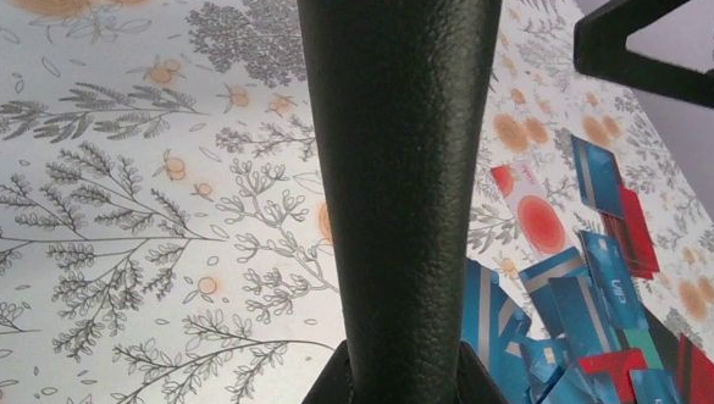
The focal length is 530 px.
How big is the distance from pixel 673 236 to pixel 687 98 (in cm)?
46.1

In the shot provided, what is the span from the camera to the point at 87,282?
249mm

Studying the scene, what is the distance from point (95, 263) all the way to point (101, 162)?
5.3 centimetres

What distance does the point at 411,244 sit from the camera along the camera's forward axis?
0.058m

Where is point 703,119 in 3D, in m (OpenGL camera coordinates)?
(0.458, 0.109, -0.657)

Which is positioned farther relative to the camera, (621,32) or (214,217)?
(214,217)

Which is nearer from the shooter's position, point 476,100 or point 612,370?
point 476,100

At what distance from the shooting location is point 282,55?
37.3cm

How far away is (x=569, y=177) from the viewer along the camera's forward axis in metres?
0.488

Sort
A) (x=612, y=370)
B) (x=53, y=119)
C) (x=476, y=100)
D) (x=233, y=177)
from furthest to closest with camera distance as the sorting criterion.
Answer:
(x=612, y=370)
(x=233, y=177)
(x=53, y=119)
(x=476, y=100)

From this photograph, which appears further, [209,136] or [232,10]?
[232,10]

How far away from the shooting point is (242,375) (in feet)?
0.865

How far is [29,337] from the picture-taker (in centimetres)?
22.9

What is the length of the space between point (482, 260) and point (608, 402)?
0.135m

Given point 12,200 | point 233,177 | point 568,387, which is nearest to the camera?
point 12,200

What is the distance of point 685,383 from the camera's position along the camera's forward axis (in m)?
0.434

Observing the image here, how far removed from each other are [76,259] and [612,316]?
15.19 inches

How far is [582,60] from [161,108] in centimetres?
24.1

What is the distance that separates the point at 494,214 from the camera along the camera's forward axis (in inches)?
16.18

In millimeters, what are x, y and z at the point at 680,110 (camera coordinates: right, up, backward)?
(438, 124, -676)

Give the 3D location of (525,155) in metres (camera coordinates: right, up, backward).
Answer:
(0.153, 0.042, -0.467)

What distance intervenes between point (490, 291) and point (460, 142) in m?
0.330

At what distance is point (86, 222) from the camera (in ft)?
0.852
